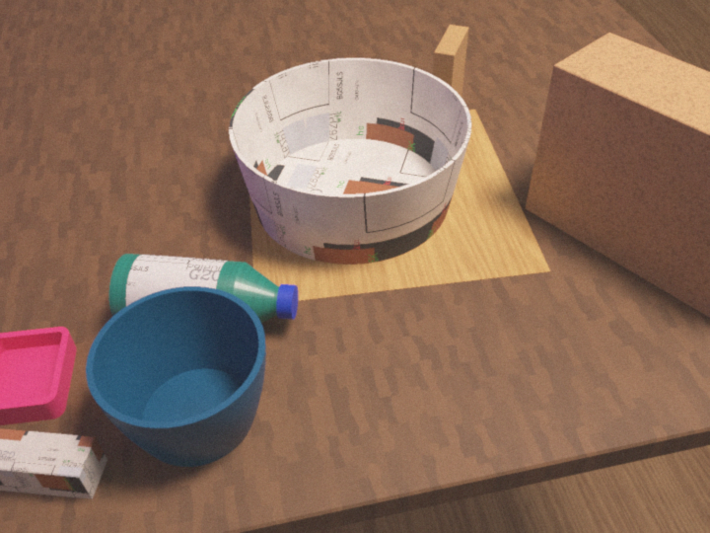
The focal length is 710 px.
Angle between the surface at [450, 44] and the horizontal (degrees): 0
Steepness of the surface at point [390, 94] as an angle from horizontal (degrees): 82
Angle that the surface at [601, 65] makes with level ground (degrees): 0
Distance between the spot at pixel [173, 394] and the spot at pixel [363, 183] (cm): 32
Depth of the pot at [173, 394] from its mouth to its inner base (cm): 8
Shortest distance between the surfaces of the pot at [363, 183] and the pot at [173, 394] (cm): 12
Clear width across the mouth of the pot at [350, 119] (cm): 23
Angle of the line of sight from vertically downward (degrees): 45
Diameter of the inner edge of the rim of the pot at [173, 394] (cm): 12
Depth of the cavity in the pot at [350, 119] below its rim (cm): 9
